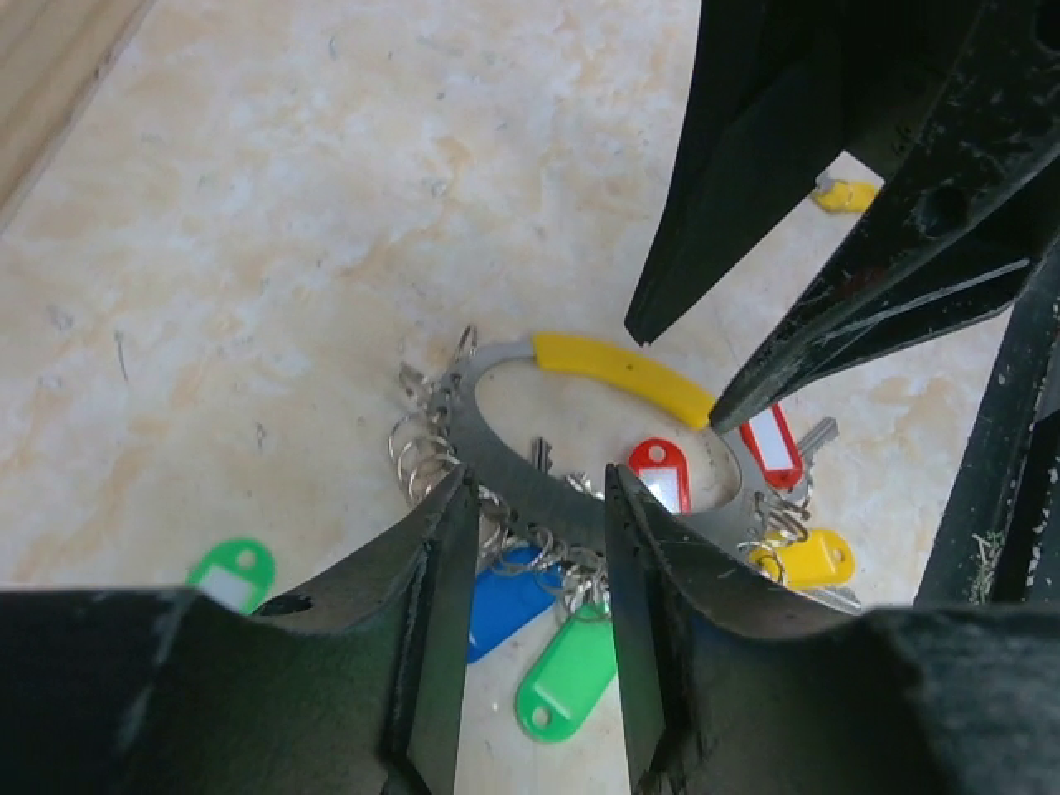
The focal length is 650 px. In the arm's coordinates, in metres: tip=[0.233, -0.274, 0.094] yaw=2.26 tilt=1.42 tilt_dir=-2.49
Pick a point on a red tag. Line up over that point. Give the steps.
Red tag: pixel (656, 459)
Spot straight below the gripper: (492, 575)
Offset right in the picture ~ 0.059 m
Offset up in the picture ~ 0.047 m
Picture right, in the arm's axes = (cos(yaw), sin(yaw)) = (cos(2.26), sin(2.26)) = (-0.636, 0.772)
Picture up, in the arm's axes = (-sin(yaw), cos(yaw)) = (-0.772, -0.636)
Move = offset right * picture right + offset up * picture up = 0.059 * (-0.636, 0.772) + 0.047 * (-0.772, -0.636) = (-0.074, 0.016) m
Target = tip + move = (0.233, -0.274) + (-0.074, 0.016) = (0.159, -0.258) m
Length of the move = sqrt((-0.074)**2 + 0.016**2) = 0.076 m
Already lined up (within 0.02 m)? 0.076 >= 0.02, so no
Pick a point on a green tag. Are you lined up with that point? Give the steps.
Green tag: pixel (575, 669)
Spot straight below the gripper: (492, 575)
Offset right in the picture ~ 0.029 m
Offset up in the picture ~ -0.028 m
Picture right, in the arm's axes = (cos(yaw), sin(yaw)) = (cos(2.26), sin(2.26)) = (-0.636, 0.772)
Picture up, in the arm's axes = (-sin(yaw), cos(yaw)) = (-0.772, -0.636)
Move = offset right * picture right + offset up * picture up = 0.029 * (-0.636, 0.772) + (-0.028) * (-0.772, -0.636) = (0.003, 0.040) m
Target = tip + move = (0.233, -0.274) + (0.003, 0.040) = (0.236, -0.234) m
Length of the move = sqrt(0.003**2 + 0.040**2) = 0.040 m
Lined up (within 0.02 m)? 0.040 >= 0.02, so no
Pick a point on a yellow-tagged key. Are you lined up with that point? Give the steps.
Yellow-tagged key: pixel (819, 562)
Spot straight below the gripper: (492, 575)
Offset right in the picture ~ 0.126 m
Offset up in the picture ~ 0.014 m
Picture right, in the arm's axes = (cos(yaw), sin(yaw)) = (cos(2.26), sin(2.26)) = (-0.636, 0.772)
Picture up, in the arm's axes = (-sin(yaw), cos(yaw)) = (-0.772, -0.636)
Move = offset right * picture right + offset up * picture up = 0.126 * (-0.636, 0.772) + 0.014 * (-0.772, -0.636) = (-0.091, 0.088) m
Target = tip + move = (0.233, -0.274) + (-0.091, 0.088) = (0.142, -0.186) m
Length of the move = sqrt((-0.091)**2 + 0.088**2) = 0.127 m
Lined up (within 0.02 m)? 0.127 >= 0.02, so no
